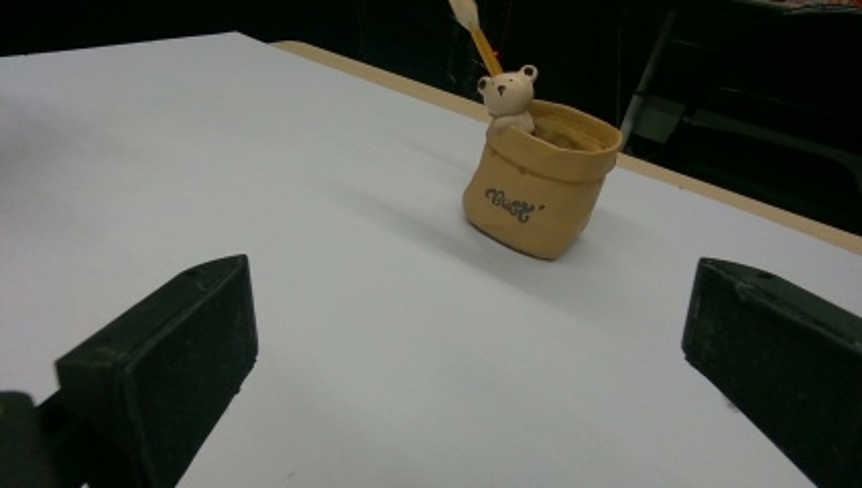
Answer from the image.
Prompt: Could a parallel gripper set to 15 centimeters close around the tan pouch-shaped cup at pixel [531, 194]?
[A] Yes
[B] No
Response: A

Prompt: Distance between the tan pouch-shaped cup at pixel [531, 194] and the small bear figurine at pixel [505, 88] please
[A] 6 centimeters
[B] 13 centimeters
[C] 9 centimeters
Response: A

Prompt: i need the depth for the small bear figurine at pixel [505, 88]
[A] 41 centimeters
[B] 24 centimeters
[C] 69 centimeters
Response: B

